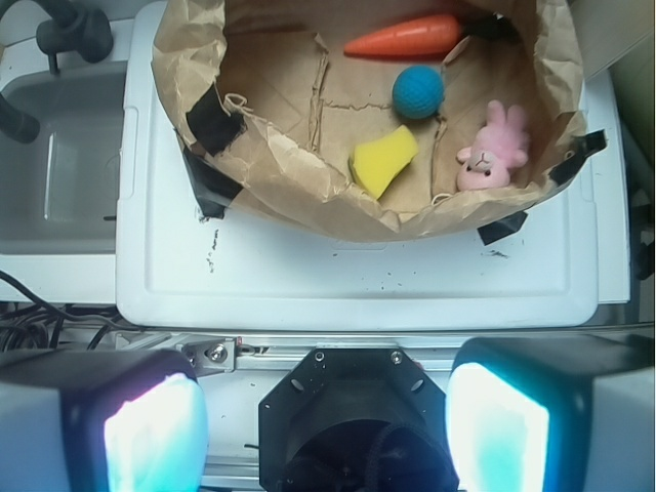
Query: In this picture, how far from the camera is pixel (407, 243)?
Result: 27.9 cm
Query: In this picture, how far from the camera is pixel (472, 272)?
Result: 27.6 cm
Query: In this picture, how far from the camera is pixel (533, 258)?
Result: 27.5 cm
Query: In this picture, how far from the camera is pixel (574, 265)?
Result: 27.3 cm
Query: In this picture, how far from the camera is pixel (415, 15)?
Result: 27.1 cm
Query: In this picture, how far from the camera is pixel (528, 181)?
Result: 24.1 cm
